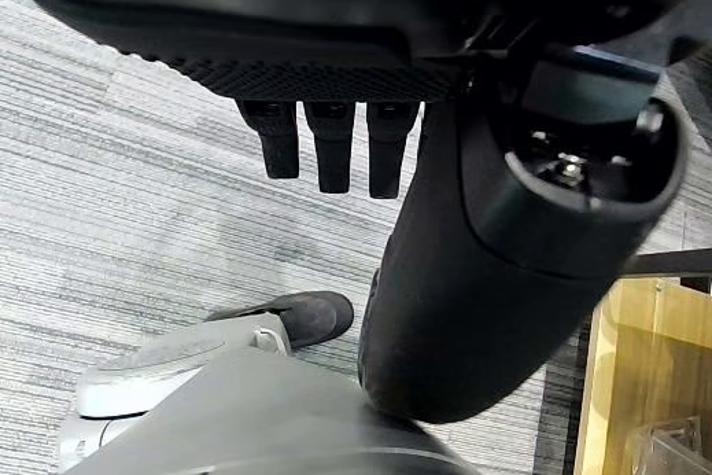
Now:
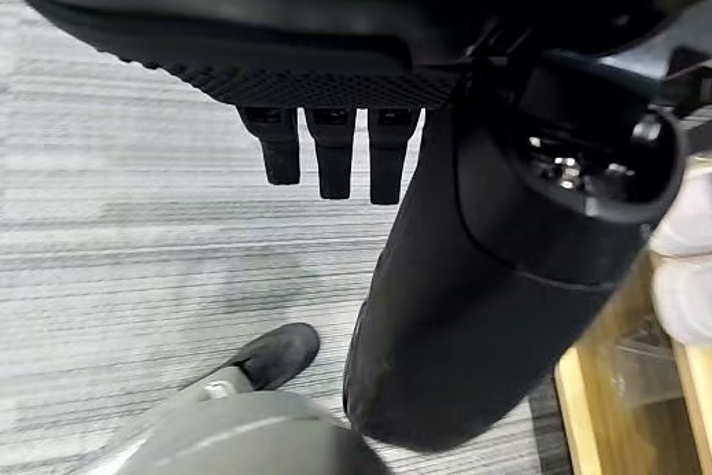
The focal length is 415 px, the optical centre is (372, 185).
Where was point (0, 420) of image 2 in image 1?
[44, 282]
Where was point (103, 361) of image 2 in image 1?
[152, 261]
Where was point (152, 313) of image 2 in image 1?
[209, 234]
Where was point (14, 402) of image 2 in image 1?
[62, 270]
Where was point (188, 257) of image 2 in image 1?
[258, 193]
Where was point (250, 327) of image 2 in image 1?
[292, 280]
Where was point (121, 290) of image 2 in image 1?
[189, 202]
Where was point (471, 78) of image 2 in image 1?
on the gripper
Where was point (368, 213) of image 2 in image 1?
hidden
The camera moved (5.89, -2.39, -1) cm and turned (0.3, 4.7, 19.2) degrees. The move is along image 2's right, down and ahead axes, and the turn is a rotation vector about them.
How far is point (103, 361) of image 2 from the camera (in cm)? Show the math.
Same point in image 1: (152, 261)
Lens distortion: small
Corrected for the turn = (152, 261) rotated by (-0.3, -4.7, -19.2) degrees = (147, 344)
Disparity in x = 147 - 103 = 44 px
Pixels from centre = 147 - 372 = -225 px
Depth = (focal length · move right - pixels from centre · move ahead) / disparity = (415 · 5.89 - (-225) · (-1)) / 44 = (2444.35 - 225) / 44 = 2219.35 / 44 = 50.4 cm
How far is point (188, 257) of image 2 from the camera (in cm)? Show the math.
Same point in image 1: (258, 193)
Lens distortion: small
Corrected for the turn = (258, 193) rotated by (-0.3, -4.7, -19.2) degrees = (231, 239)
Disparity in x = 231 - 188 = 43 px
Pixels from centre = 231 - 372 = -141 px
Depth = (focal length · move right - pixels from centre · move ahead) / disparity = (415 · 5.89 - (-141) · (-1)) / 43 = (2444.35 - 141) / 43 = 2303.35 / 43 = 53.6 cm
